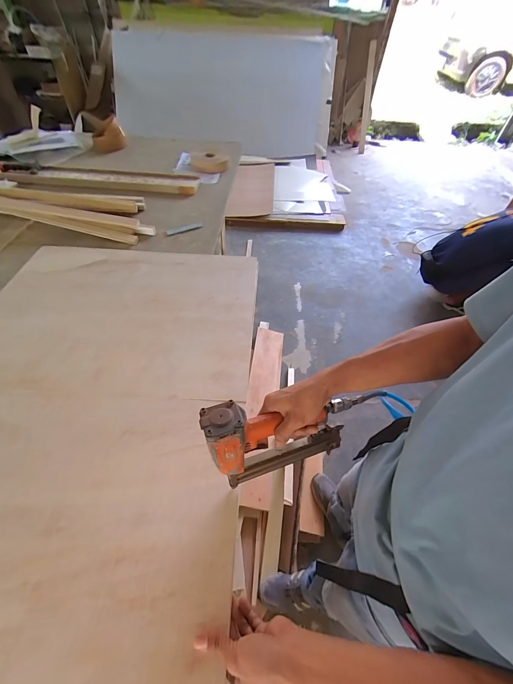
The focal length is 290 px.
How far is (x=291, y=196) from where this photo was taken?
94.53 inches

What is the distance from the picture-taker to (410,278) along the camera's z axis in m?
2.017

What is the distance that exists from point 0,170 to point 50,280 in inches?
30.75

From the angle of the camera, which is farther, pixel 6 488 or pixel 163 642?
pixel 6 488

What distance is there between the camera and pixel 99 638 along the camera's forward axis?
38.0 centimetres

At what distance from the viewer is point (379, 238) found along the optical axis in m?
2.268

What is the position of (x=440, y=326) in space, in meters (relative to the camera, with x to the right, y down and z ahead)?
(0.268, -0.023, 0.418)

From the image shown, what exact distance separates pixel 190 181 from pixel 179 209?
22.2 centimetres

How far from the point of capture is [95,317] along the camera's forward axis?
759 millimetres

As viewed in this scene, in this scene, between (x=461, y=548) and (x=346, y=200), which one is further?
(x=346, y=200)

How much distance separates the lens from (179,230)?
1013mm

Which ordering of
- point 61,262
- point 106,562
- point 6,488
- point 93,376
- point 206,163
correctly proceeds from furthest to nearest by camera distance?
point 206,163, point 61,262, point 93,376, point 6,488, point 106,562

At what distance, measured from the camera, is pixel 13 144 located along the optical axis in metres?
1.350

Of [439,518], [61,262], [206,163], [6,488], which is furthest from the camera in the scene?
[206,163]

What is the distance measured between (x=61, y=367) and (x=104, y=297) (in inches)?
9.27

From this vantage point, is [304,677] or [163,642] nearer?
[304,677]

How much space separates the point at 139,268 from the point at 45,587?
28.36 inches

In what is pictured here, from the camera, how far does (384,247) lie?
2.218 metres

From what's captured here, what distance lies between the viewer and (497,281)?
0.334m

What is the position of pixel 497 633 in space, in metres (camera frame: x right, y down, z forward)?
(0.198, 0.239, 0.236)

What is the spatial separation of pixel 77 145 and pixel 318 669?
6.461 ft

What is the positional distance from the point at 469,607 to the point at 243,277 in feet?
2.535

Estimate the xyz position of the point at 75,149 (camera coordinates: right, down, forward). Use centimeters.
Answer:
(-87.1, -92.6, 138.4)
